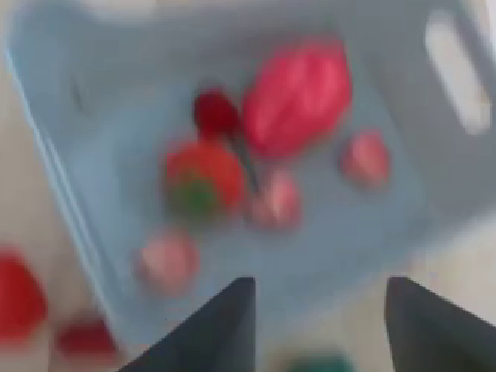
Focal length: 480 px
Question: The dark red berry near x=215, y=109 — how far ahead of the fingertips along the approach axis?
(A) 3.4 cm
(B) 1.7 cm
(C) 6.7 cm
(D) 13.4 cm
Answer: (D)

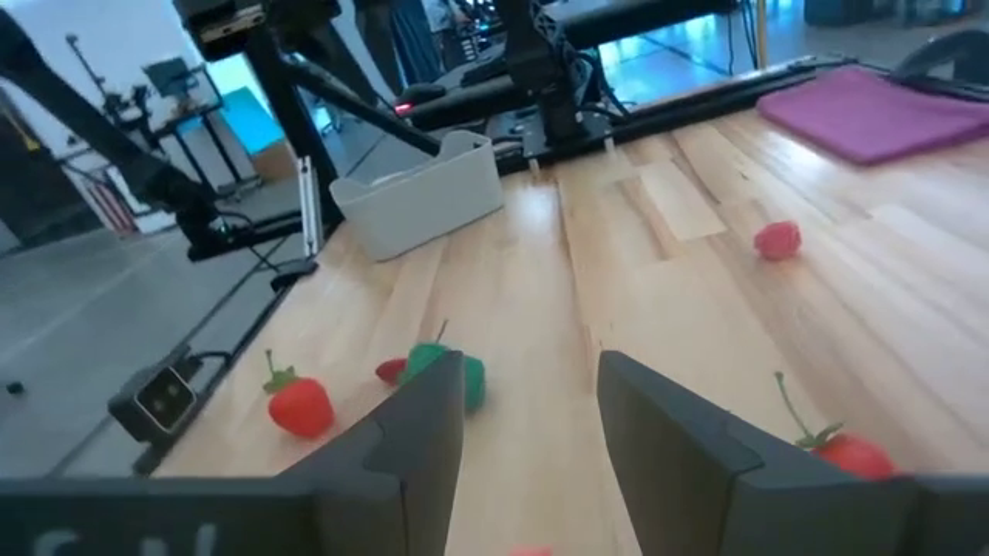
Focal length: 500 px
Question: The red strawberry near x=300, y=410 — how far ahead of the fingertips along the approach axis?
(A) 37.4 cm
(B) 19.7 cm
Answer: (B)

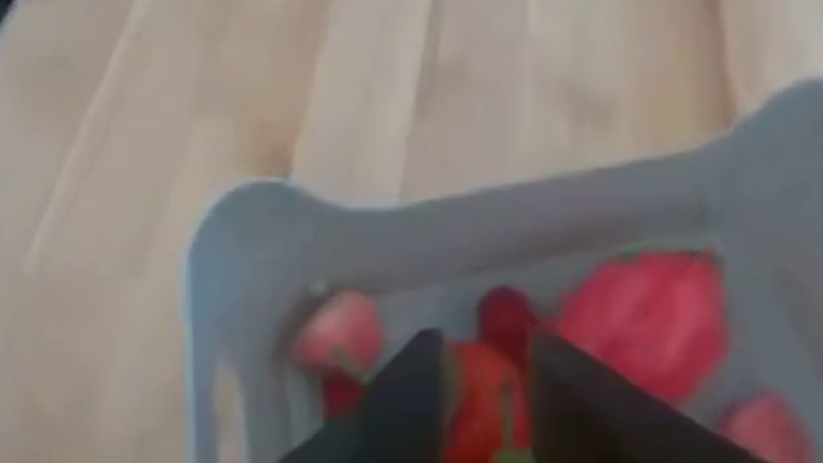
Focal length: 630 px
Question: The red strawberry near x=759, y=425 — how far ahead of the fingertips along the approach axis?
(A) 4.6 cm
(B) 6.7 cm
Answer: (B)

